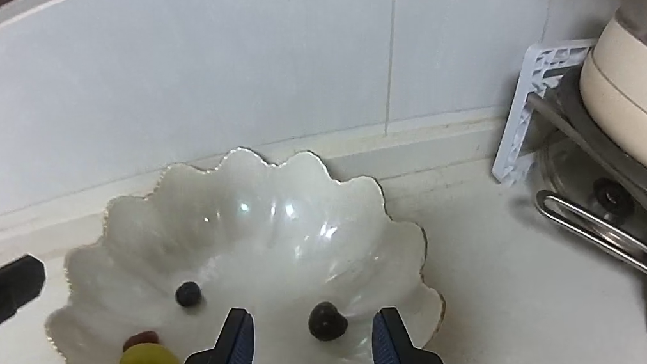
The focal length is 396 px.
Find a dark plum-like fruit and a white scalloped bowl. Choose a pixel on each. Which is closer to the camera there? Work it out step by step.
Dark plum-like fruit: pixel (327, 320), depth ≈ 28.1 cm
White scalloped bowl: pixel (243, 208), depth ≈ 35.2 cm
Compare the depths: 28.1 < 35.2
Closer to the camera: dark plum-like fruit
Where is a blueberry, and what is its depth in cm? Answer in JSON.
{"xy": [188, 294], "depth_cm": 31.0}
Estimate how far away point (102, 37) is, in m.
0.25
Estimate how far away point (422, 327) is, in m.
0.24
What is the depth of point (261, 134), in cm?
36.1
